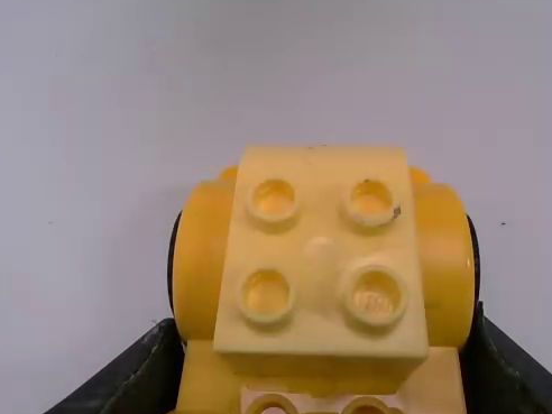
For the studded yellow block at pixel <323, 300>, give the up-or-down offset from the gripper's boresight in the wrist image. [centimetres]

2.5 cm up

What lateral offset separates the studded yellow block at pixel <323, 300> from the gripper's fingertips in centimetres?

0.2 cm right

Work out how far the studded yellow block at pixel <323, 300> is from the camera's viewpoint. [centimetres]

7.1 cm

